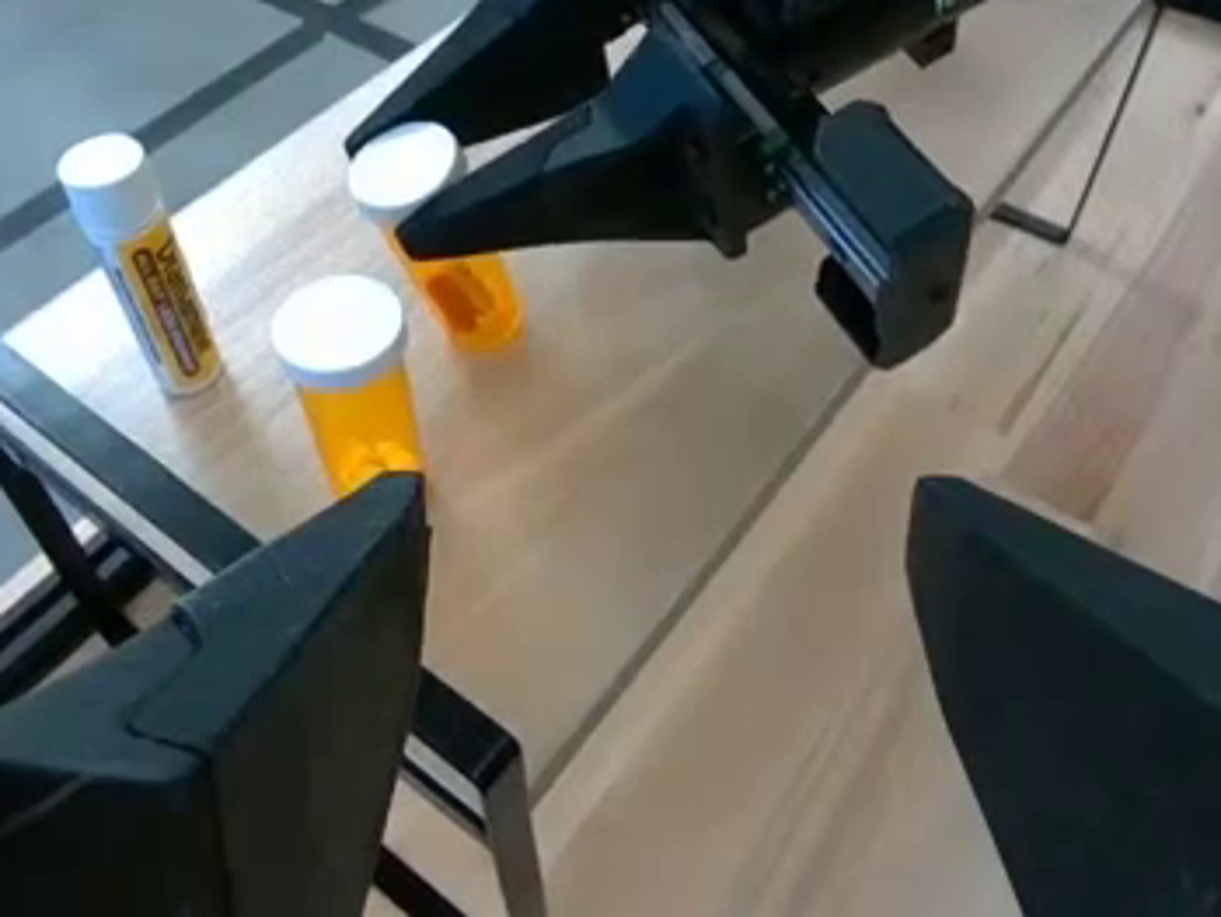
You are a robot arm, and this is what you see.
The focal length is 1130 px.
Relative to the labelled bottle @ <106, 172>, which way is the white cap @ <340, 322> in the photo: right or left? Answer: right
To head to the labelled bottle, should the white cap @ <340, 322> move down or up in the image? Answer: up
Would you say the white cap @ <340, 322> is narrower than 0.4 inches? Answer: No
